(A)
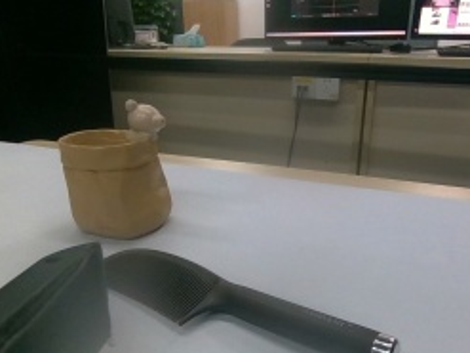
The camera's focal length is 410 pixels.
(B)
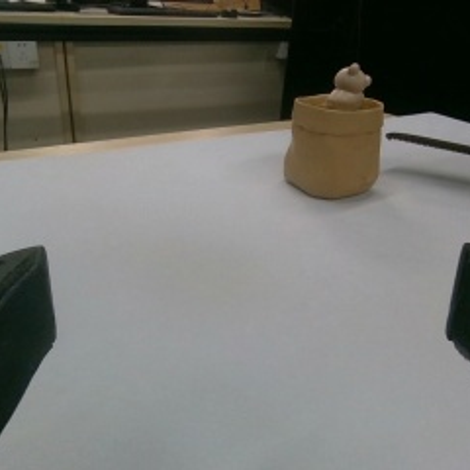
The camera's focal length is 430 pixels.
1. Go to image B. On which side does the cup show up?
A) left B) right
B)
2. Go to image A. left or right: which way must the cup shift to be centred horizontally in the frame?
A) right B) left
A)
